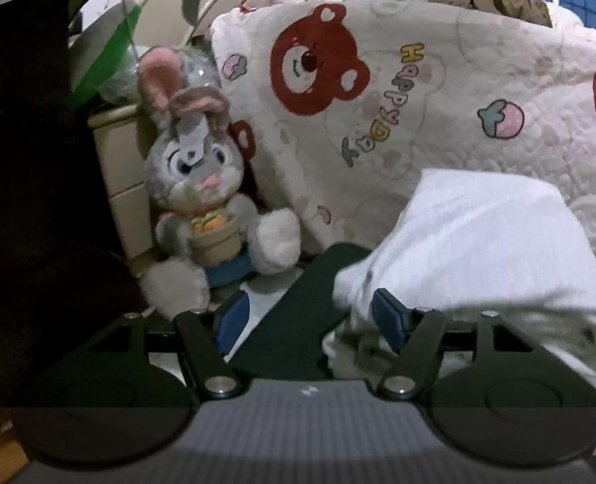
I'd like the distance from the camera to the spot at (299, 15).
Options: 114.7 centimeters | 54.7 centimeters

54.7 centimeters

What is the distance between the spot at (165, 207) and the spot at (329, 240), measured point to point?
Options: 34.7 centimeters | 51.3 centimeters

34.7 centimeters

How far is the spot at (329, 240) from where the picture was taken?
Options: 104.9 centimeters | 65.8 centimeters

65.8 centimeters

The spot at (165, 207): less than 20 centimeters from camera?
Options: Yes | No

No

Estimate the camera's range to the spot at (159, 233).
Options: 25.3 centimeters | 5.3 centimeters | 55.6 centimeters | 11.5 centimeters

55.6 centimeters

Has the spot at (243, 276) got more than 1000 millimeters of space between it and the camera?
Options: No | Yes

No

